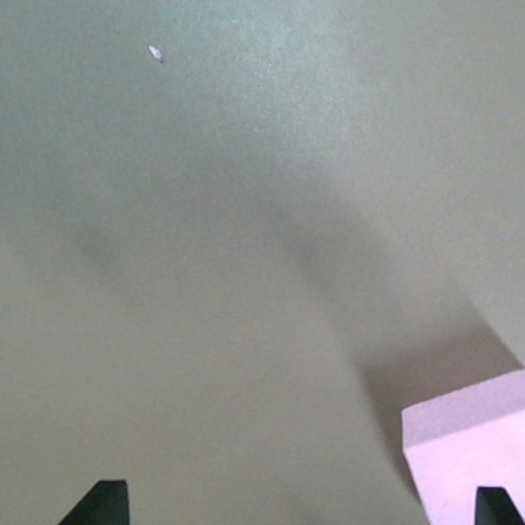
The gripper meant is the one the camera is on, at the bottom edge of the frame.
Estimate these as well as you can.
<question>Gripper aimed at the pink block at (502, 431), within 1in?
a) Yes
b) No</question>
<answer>b) No</answer>
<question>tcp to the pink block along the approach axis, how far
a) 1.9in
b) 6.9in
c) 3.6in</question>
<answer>a) 1.9in</answer>
